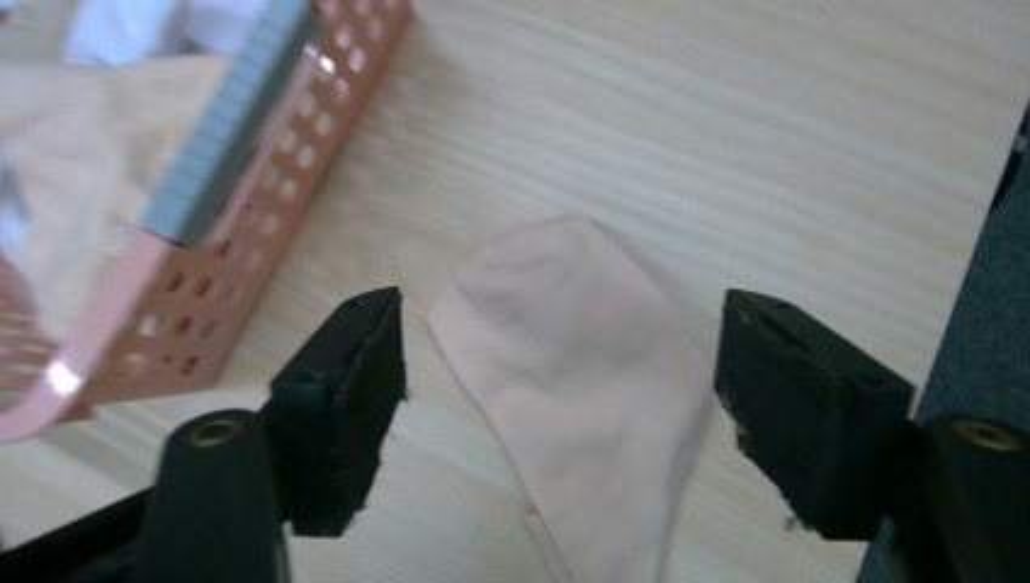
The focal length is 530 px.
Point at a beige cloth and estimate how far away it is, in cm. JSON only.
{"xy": [581, 365], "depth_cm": 20.9}
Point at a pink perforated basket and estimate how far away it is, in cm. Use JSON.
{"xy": [149, 346], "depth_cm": 16.8}
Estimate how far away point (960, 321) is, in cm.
78.8
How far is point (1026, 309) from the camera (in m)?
0.784
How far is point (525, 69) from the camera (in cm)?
23.0
